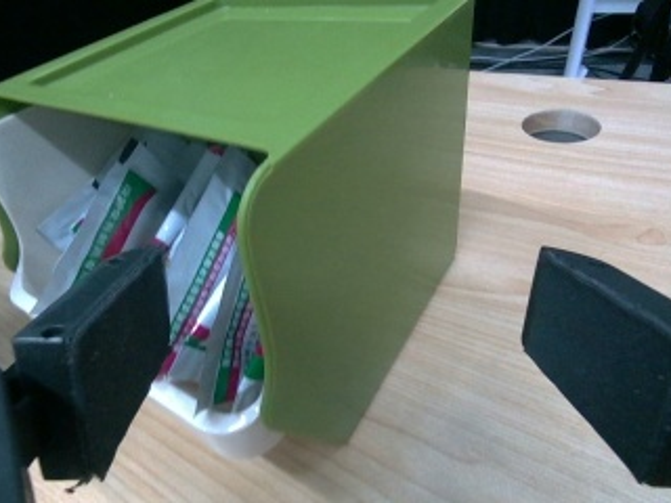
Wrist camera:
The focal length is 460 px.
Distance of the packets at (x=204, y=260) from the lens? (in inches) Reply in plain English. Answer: It's roughly 5.0 inches from the lens.
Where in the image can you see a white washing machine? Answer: I can't tell, because I don't see any white washing machine.
